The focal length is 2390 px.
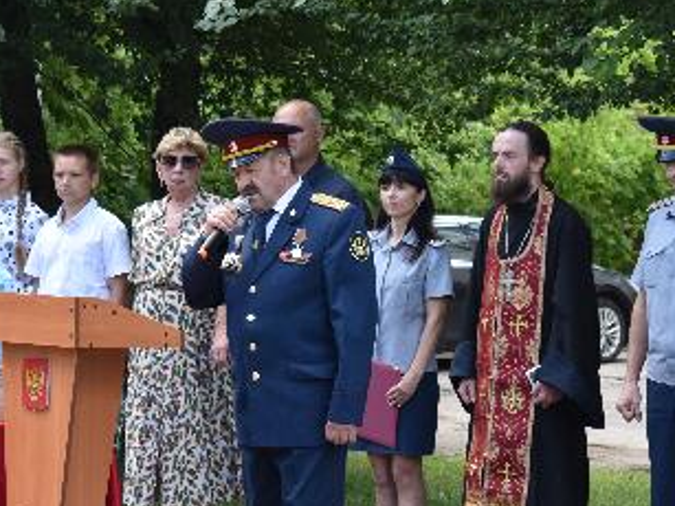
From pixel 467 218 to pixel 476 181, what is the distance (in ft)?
20.0

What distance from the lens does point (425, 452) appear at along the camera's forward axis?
10.7 m

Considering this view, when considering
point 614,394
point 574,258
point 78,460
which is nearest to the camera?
point 78,460

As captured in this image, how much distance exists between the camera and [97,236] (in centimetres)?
1138

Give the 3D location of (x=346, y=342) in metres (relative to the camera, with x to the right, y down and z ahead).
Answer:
(0.03, 0.32, 8.52)

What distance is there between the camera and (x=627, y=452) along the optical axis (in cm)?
1722

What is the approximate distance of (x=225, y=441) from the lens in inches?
456

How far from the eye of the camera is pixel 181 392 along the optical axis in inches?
454

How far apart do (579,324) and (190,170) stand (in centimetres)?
228

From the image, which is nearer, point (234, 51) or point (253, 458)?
point (253, 458)

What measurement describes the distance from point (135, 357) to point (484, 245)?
2147 millimetres

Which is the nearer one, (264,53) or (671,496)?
(671,496)

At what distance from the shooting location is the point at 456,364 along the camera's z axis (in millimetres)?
10560

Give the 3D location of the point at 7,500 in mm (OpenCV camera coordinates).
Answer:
(-1184, 888, 8579)

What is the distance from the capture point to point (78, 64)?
1464cm

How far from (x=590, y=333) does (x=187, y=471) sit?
7.60 ft

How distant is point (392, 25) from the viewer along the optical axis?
11250mm

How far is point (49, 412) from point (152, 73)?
21.7ft

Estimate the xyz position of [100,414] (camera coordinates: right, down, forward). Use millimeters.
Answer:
(-828, 564, 8336)

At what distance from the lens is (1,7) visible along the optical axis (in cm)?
1413

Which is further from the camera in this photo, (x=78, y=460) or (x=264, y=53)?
(x=264, y=53)

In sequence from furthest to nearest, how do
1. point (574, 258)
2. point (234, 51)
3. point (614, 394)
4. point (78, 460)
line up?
point (614, 394) > point (234, 51) > point (574, 258) > point (78, 460)

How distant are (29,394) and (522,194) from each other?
2773 millimetres
